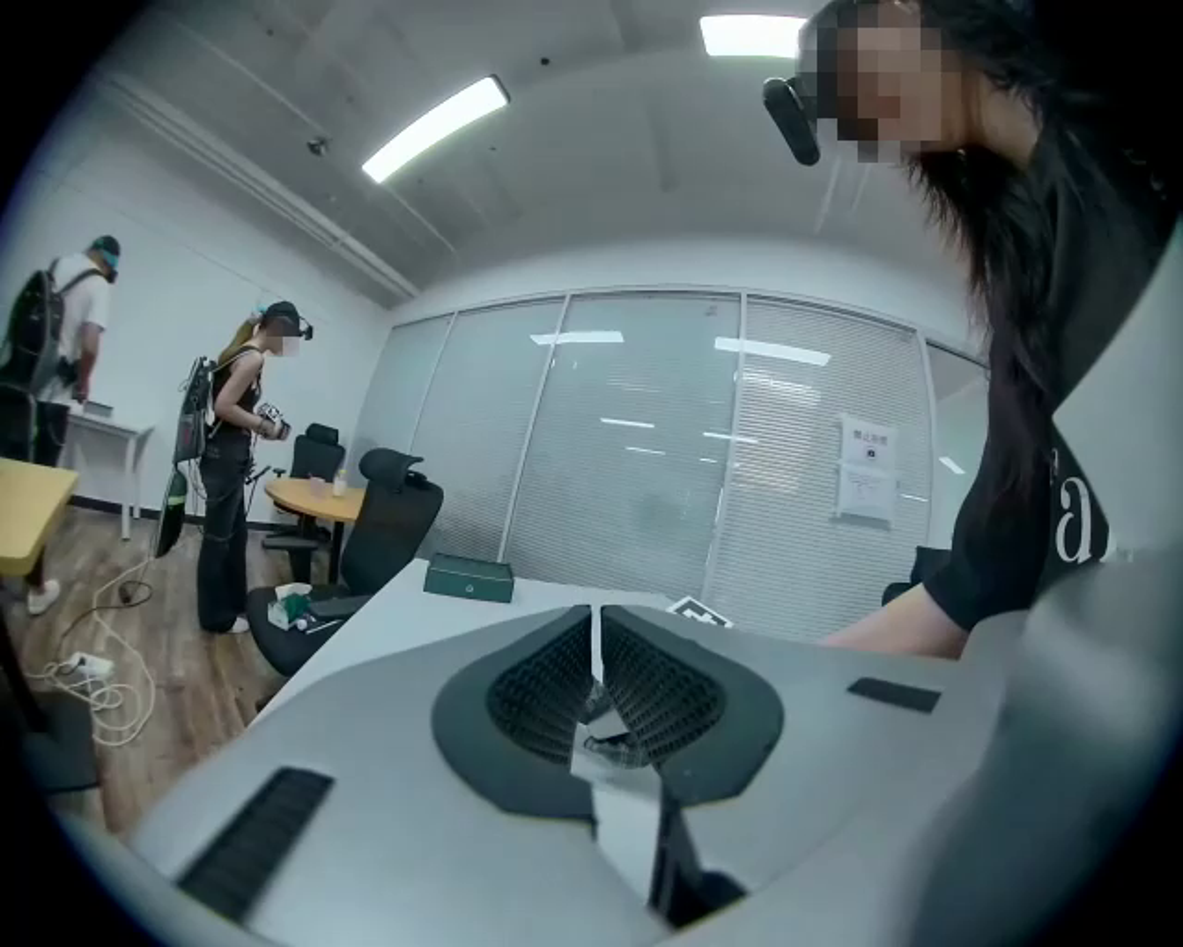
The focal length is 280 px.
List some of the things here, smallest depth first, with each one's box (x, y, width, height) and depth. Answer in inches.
1. white desk: [257, 559, 414, 160], 18.8 in
2. dark green box: [423, 553, 91, 50], 26.0 in
3. black office chair: [246, 448, 198, 229], 36.9 in

